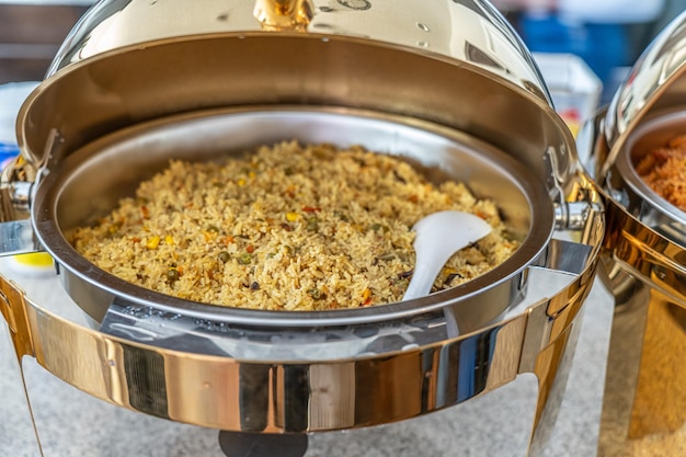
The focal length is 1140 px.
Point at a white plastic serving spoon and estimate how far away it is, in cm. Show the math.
Location: (441, 246)
Edge pixels: (402, 298), (467, 213)
Span in pixels = sqrt((467 - 402)^2 + (298 - 213)^2) = 107 px
Physical span: about 7.7 cm
Depth = focal length * physical span / span in pixels = 1140 * 7.7 / 107 = 82.0 cm
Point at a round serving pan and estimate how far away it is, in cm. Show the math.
Location: (277, 124)
Edge pixels: (36, 194), (553, 216)
Span in pixels = sqrt((553 - 36)^2 + (216 - 194)^2) = 517 px
Physical span: about 39.9 cm
Depth = focal length * physical span / span in pixels = 1140 * 39.9 / 517 = 88.0 cm
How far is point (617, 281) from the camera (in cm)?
80.8
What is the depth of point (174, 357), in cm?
66.7
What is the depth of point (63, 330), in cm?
69.6
